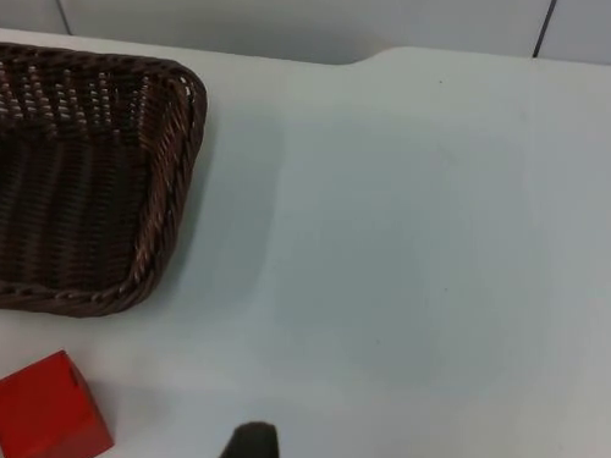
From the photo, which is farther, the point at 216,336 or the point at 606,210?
the point at 606,210

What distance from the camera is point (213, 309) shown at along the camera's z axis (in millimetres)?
490

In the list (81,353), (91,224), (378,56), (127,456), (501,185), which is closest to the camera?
(127,456)

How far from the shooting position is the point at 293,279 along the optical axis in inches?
19.78

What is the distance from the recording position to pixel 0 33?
0.627 m

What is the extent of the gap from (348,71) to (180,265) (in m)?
0.218

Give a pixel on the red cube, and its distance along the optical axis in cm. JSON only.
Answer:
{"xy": [48, 415], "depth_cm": 40.2}

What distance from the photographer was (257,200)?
53.9cm

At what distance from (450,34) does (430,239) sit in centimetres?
18.5

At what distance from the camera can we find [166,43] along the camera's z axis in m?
0.658

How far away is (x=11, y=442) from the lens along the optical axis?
15.52 inches

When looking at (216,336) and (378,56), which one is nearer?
(216,336)

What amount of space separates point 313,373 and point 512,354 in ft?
0.417

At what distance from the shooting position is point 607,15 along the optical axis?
56.6 cm

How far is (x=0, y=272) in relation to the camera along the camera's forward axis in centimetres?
48.8

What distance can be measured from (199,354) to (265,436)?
1.225 ft

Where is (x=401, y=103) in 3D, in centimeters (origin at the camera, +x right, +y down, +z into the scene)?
(7.5, -9.8, 58.9)

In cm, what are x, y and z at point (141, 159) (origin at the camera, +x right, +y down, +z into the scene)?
(-11.8, -5.0, 53.9)
